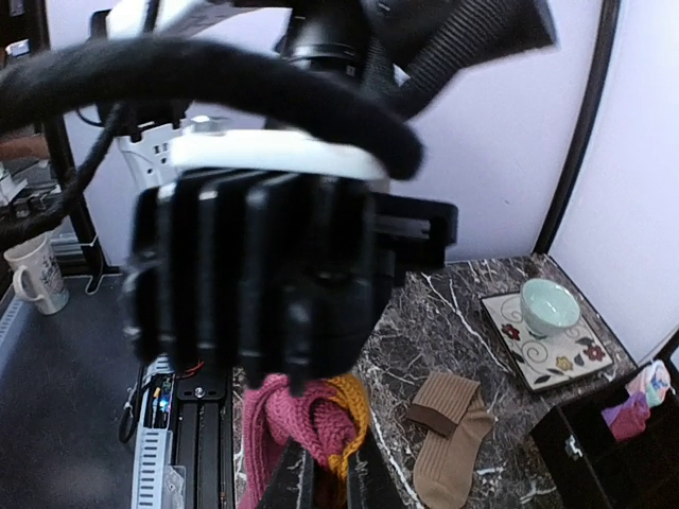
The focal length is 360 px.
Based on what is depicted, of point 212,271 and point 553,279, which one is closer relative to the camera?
point 212,271

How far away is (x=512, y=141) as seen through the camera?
25.00 inches

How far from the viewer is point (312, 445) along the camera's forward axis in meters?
0.081

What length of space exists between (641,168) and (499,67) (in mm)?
332

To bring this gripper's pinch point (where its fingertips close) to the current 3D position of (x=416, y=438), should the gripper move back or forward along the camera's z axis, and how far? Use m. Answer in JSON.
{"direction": "forward", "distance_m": 0.330}

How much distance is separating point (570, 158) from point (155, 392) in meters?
0.906

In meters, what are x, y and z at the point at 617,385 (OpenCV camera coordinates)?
(0.430, 0.194, 0.399)

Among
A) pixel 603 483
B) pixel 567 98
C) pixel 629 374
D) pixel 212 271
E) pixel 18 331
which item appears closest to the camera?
pixel 212 271

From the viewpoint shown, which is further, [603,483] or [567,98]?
[567,98]

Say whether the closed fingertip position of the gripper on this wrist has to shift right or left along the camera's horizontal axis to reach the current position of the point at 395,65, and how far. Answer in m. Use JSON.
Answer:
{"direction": "right", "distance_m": 0.024}

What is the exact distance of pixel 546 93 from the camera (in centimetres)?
58.2

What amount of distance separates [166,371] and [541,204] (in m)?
0.830

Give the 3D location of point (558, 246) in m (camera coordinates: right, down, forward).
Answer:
(0.551, -0.020, 0.757)

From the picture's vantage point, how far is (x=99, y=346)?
0.501 metres

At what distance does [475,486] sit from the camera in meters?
0.364

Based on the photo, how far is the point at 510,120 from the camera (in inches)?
23.89

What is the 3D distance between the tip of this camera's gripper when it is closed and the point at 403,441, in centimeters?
38.8

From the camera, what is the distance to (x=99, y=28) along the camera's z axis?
0.236m

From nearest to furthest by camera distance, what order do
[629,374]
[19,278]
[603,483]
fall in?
[603,483] → [629,374] → [19,278]

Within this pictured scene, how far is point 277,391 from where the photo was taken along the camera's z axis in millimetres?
92

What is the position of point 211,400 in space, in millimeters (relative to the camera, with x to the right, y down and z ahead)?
(-159, 196, 448)

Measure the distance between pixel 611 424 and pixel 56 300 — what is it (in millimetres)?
920

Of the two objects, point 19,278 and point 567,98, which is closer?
point 19,278

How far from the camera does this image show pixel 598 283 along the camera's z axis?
626 mm

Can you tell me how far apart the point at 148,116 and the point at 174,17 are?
14.1cm

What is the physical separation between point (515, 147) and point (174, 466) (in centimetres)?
78.6

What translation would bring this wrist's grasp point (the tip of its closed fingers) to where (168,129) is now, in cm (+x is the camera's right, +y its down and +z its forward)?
(-15.8, -17.4, 22.4)
